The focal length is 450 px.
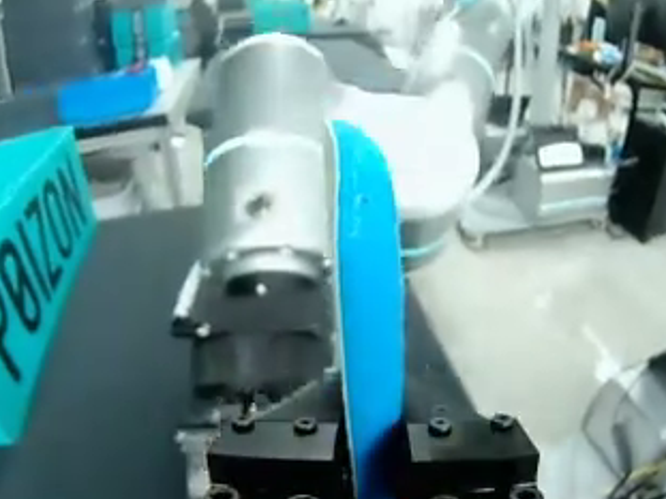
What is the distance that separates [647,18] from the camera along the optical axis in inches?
56.78

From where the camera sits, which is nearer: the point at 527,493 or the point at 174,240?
the point at 527,493

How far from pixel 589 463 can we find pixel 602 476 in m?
0.05

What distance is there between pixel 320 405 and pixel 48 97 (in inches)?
69.73

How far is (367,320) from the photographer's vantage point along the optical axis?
0.09 m

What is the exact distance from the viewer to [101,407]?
351 mm

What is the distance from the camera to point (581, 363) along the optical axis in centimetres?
129.1

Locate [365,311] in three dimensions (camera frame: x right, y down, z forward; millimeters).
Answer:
(6, 12, 86)

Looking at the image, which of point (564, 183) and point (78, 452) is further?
point (564, 183)

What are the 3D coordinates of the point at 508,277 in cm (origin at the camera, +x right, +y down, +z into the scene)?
(69.1, 11.7, 169.7)

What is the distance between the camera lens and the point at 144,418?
34.6 cm

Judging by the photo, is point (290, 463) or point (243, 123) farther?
point (243, 123)

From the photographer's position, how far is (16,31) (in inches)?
51.91

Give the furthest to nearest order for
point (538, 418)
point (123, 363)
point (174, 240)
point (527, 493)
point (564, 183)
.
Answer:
1. point (564, 183)
2. point (538, 418)
3. point (174, 240)
4. point (123, 363)
5. point (527, 493)

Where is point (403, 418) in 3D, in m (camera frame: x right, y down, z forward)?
(0.014, 0.036, 0.089)

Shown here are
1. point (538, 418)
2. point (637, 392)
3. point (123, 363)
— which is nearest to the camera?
point (123, 363)

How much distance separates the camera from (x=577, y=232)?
1961 mm

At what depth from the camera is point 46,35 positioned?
1.38 metres

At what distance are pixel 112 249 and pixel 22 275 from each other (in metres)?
0.17

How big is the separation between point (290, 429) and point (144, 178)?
191.0 cm

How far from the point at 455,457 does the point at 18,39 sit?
199.9 centimetres

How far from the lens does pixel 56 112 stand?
4.298 feet

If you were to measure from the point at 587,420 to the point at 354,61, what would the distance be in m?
1.48
